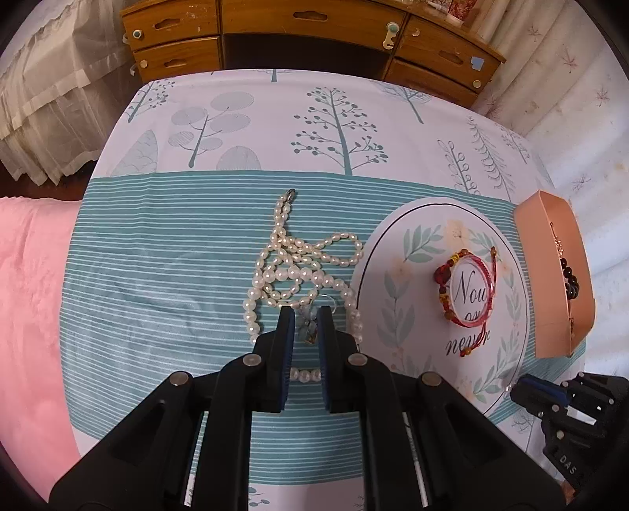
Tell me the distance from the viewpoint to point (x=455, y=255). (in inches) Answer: ~6.3in
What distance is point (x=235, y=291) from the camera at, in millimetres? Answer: ~145mm
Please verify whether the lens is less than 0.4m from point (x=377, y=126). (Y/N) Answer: Y
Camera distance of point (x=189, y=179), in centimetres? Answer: ~16.7cm
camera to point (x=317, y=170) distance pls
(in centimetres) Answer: ~18.2cm
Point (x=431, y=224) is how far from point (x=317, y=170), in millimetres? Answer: ~102mm
